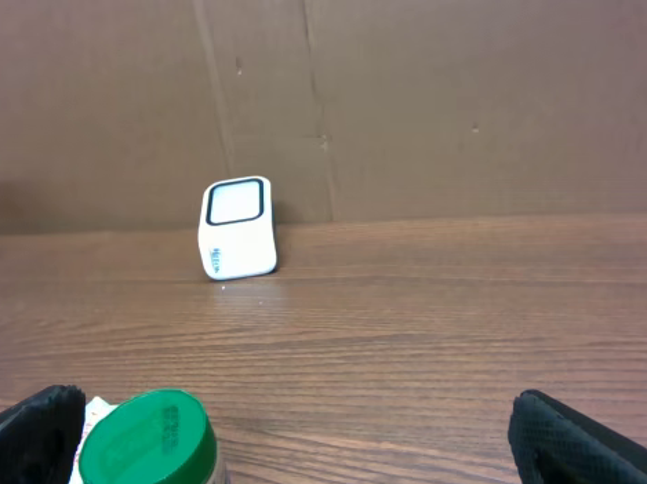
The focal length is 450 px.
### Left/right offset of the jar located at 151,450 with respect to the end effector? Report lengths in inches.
left: 2.9 in

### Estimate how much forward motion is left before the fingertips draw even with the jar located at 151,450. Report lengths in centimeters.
about 8.6 cm

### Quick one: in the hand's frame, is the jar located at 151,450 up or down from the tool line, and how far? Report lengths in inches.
down: 4.4 in

